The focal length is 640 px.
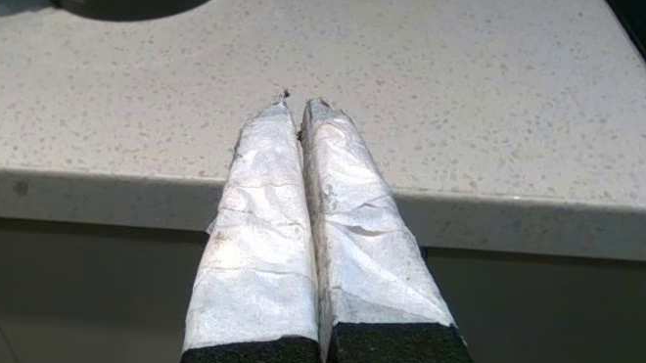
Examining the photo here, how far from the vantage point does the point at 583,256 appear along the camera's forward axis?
0.337 meters

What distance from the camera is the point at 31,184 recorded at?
31.5cm

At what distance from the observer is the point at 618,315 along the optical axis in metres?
0.390

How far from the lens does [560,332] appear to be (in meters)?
0.404

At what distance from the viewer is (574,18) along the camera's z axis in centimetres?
43.9

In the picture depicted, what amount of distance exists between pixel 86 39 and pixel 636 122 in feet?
1.083

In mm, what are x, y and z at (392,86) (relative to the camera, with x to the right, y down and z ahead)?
(39, -55, 375)

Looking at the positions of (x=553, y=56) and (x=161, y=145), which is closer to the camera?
(x=161, y=145)

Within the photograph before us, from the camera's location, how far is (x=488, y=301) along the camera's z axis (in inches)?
15.04

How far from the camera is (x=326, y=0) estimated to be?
1.469 ft

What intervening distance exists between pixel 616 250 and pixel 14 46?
37.2 centimetres

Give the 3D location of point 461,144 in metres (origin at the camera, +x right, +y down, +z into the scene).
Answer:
(0.070, -0.019, 0.337)

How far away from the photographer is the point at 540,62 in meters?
0.399

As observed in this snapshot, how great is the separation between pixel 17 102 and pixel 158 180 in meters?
0.113

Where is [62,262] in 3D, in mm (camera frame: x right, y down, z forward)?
(-164, 51, 384)

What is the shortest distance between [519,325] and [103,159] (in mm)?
262

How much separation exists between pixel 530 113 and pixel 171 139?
7.65 inches

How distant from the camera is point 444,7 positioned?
17.51 inches

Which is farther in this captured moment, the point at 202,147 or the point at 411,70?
the point at 411,70

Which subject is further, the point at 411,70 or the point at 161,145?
the point at 411,70

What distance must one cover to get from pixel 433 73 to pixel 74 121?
0.210 metres
